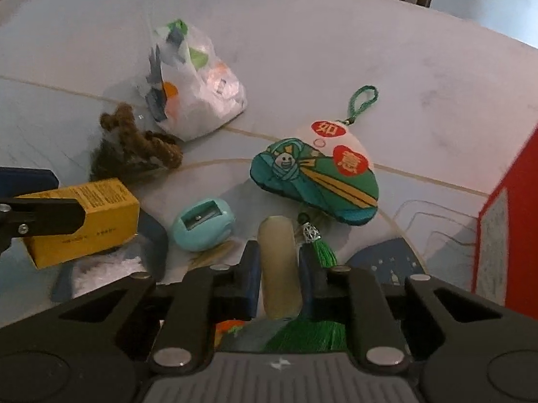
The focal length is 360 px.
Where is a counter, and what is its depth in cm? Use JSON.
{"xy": [380, 35], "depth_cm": 37.9}
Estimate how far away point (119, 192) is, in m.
0.202
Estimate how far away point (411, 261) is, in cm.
21.6
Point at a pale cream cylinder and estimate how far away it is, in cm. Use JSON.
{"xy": [279, 267], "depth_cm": 13.1}
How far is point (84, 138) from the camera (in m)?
0.282
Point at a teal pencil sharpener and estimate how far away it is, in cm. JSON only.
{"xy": [202, 225], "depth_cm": 20.9}
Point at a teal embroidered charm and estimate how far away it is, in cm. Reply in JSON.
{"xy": [322, 175], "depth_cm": 21.4}
